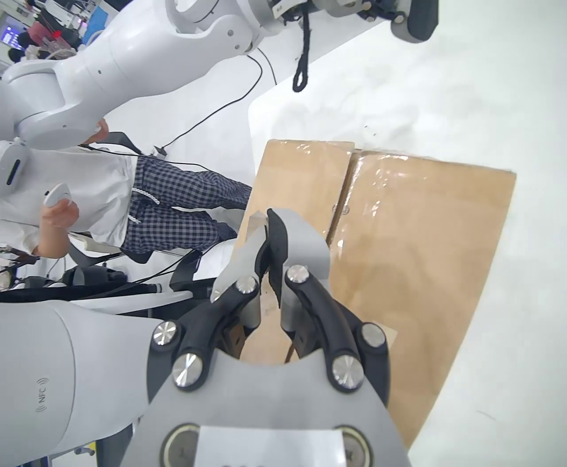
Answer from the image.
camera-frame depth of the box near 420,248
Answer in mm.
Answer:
163 millimetres.
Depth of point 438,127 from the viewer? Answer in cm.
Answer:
29.9 centimetres.
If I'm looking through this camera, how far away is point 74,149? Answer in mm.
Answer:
649 millimetres.
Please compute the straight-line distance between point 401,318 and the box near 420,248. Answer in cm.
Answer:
5.8 centimetres.
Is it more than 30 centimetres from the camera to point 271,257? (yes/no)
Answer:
No.
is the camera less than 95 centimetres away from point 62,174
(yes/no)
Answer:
Yes.
